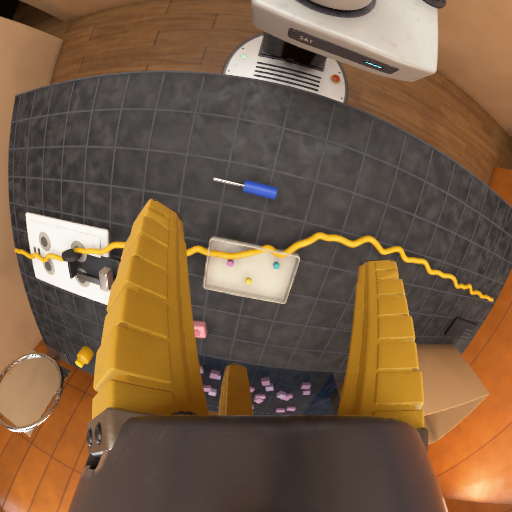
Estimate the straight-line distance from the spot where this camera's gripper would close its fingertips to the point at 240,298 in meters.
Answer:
0.51

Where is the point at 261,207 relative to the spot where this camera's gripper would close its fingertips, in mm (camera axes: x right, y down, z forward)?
(11, -136, 398)

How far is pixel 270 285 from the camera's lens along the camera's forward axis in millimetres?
604

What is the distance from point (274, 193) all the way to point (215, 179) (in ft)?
0.44

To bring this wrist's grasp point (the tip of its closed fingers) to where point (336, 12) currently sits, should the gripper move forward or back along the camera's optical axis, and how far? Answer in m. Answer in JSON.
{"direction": "forward", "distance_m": 0.050}

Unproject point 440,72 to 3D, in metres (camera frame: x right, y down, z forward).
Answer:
(1.224, -1.217, 0.842)

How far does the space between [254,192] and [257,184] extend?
1.9cm

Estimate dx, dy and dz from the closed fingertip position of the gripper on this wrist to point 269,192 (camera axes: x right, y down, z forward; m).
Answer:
(0.027, -0.161, 0.357)

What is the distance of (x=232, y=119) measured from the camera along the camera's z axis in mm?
451

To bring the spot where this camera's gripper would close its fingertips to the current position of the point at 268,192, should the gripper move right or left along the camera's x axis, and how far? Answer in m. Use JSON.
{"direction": "right", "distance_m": 0.025}

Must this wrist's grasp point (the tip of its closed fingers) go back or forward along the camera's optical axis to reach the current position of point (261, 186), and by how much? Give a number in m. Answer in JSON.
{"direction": "forward", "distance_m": 0.355}

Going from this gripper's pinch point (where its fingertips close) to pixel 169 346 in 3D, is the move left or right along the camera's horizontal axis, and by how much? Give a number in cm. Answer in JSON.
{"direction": "left", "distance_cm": 2.3}

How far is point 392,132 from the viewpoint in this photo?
0.45 meters

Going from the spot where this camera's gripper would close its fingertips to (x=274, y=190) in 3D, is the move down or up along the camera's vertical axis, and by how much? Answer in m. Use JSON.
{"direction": "up", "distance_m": 0.166}

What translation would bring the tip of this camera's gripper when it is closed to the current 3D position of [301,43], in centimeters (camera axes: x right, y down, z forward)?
(7.0, -35.8, 12.0)

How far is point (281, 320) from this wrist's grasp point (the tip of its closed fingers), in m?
0.56

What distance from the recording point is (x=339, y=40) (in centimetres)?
21.1

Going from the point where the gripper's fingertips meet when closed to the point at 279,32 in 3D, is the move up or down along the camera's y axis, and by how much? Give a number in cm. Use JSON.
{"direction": "up", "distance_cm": 37.1}

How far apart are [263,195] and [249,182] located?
0.137ft

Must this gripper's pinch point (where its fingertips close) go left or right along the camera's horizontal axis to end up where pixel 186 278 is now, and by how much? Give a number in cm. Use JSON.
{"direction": "left", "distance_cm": 2.7}
